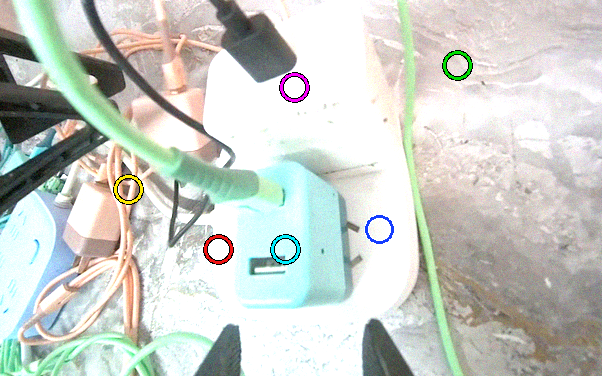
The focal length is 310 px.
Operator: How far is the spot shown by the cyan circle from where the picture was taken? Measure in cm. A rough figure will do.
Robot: 9 centimeters
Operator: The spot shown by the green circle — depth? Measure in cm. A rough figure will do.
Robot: 15 centimeters
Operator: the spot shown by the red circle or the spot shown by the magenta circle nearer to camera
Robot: the spot shown by the magenta circle
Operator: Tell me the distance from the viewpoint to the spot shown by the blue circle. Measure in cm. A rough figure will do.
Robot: 12 centimeters
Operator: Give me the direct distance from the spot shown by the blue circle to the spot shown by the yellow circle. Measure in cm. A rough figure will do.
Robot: 20 centimeters
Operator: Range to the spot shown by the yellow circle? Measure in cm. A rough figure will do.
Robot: 24 centimeters
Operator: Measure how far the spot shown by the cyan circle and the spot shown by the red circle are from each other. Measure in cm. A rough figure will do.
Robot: 8 centimeters
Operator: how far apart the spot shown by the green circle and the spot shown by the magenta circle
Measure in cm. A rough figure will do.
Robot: 11 centimeters
